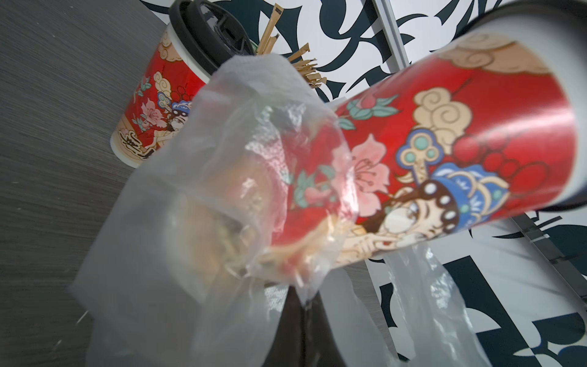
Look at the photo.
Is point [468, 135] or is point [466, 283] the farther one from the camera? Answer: Point [466, 283].
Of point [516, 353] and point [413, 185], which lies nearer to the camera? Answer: Point [413, 185].
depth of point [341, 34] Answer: Roughly 558 mm.
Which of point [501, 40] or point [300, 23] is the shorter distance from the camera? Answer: Point [501, 40].
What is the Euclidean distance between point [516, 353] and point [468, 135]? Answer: Roughly 764 mm.
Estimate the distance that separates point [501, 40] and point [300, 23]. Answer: Roughly 555 mm.
